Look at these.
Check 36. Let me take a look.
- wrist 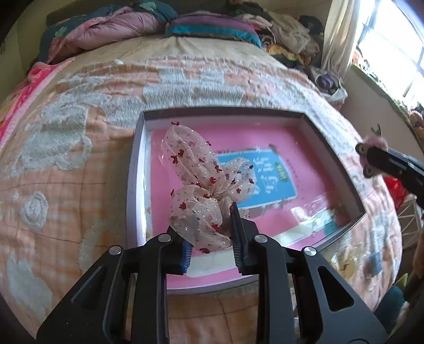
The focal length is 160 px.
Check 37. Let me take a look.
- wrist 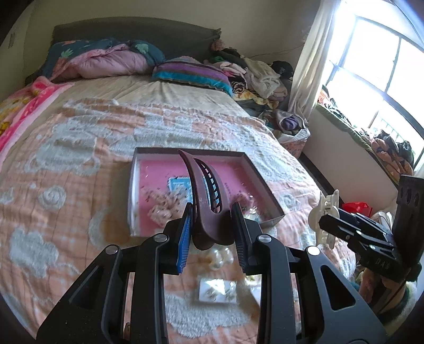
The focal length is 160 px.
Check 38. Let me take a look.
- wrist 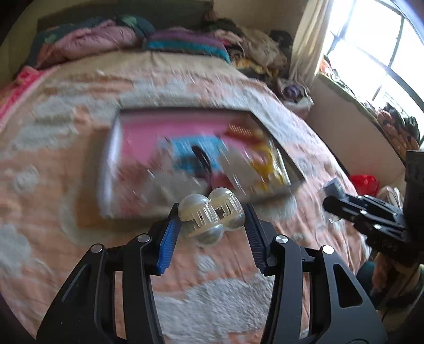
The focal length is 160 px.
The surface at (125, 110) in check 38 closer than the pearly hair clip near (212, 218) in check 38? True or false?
false
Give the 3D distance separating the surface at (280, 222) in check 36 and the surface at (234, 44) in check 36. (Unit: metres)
around 0.920 m
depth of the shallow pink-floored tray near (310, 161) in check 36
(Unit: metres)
around 0.247 m
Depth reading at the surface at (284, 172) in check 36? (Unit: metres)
around 0.222 m
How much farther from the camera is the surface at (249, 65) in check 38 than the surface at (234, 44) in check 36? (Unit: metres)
0.672 m
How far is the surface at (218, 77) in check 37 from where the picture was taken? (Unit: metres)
around 1.103 m
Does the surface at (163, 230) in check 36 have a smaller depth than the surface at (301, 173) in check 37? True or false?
true
